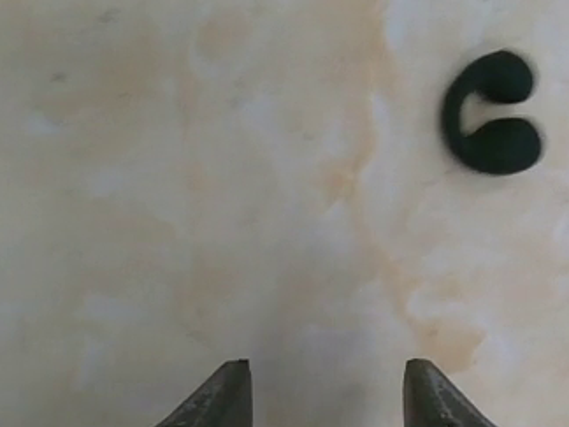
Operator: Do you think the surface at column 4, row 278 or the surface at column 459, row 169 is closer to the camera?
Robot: the surface at column 4, row 278
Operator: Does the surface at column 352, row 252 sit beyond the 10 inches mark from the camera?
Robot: nope
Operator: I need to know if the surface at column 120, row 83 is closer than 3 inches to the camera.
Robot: nope
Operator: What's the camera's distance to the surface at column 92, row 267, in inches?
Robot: about 5.5 inches
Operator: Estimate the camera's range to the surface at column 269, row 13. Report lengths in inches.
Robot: about 5.8 inches
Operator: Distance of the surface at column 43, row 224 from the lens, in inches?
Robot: about 5.3 inches
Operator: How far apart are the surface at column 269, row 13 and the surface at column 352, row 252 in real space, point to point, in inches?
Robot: about 2.0 inches
